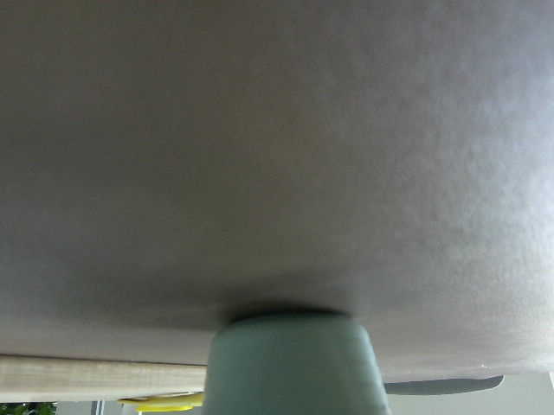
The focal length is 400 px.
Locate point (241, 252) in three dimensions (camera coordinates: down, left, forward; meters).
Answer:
(0.009, 0.007, 0.079)

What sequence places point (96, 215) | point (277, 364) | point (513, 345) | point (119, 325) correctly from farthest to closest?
1. point (513, 345)
2. point (119, 325)
3. point (277, 364)
4. point (96, 215)

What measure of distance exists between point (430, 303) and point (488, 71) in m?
0.106

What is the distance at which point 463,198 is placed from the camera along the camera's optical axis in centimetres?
6.1

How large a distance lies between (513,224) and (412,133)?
0.129ft

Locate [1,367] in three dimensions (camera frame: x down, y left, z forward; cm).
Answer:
(8.0, 13.7, 19.7)

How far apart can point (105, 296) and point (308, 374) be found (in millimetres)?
57

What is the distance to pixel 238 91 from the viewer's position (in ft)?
0.126

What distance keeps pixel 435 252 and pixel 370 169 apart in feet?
0.132

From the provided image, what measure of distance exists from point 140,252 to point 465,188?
0.058 meters

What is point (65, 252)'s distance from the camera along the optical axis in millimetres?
75

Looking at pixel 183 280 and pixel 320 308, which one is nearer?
pixel 183 280

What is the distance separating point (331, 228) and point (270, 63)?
0.039 meters

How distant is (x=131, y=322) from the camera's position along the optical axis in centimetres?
13.7

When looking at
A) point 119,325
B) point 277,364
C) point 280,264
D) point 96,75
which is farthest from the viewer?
point 119,325

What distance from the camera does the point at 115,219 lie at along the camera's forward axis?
0.063 meters

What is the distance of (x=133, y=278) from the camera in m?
0.092

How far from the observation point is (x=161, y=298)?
0.361 feet

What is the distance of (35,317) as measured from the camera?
0.125 metres

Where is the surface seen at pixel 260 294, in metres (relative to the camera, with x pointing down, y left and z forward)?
(0.024, 0.005, 0.109)

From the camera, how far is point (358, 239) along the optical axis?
75mm

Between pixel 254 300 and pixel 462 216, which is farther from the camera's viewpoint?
pixel 254 300
